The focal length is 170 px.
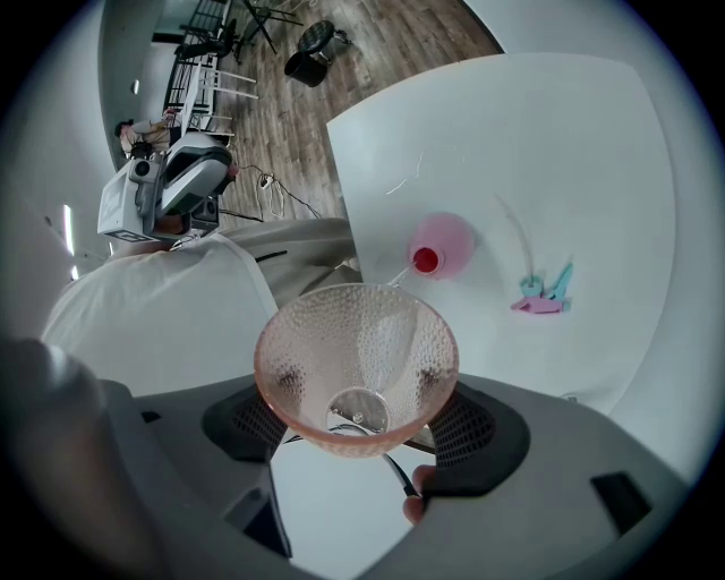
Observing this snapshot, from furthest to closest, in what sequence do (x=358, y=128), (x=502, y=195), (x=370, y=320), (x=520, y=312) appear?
(x=358, y=128)
(x=520, y=312)
(x=502, y=195)
(x=370, y=320)

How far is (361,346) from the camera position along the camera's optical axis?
10.5 cm

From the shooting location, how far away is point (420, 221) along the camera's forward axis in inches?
10.40

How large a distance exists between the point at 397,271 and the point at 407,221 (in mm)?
93

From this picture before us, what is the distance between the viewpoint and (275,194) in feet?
5.075

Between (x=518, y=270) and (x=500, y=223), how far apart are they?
7.4 centimetres

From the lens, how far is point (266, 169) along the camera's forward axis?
150.3 centimetres

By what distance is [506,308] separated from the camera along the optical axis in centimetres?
22.8

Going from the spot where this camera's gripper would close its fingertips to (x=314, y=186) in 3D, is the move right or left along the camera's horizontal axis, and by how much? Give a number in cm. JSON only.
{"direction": "left", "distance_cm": 37.0}

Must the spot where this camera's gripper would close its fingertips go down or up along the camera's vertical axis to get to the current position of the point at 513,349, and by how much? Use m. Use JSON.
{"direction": "down", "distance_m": 0.058}

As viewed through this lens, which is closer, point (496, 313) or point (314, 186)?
point (496, 313)

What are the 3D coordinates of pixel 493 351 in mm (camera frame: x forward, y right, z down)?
(262, 247, 119)

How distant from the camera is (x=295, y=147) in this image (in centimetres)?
122.9

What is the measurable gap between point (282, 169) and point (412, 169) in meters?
1.710

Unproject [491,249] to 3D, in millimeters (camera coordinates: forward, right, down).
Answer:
(218, 195, -56)

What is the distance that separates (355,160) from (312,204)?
4.087 ft

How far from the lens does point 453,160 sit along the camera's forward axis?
20.1 cm

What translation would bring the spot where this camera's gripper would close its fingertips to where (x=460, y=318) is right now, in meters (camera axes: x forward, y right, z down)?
(0.173, 0.186, 0.003)

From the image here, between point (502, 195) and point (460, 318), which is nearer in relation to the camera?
point (502, 195)

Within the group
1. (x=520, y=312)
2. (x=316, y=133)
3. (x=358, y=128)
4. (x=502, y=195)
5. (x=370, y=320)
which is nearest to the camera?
(x=370, y=320)

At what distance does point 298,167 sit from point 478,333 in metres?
1.709

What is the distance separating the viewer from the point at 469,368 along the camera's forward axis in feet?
0.989

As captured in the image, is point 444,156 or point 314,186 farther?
point 314,186

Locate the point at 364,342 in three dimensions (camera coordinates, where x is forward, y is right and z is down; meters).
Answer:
(0.105, 0.003, 0.035)

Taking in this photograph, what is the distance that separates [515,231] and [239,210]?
2.875 m

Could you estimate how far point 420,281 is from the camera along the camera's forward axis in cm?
30.2

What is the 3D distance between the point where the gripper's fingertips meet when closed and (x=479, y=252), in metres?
0.249
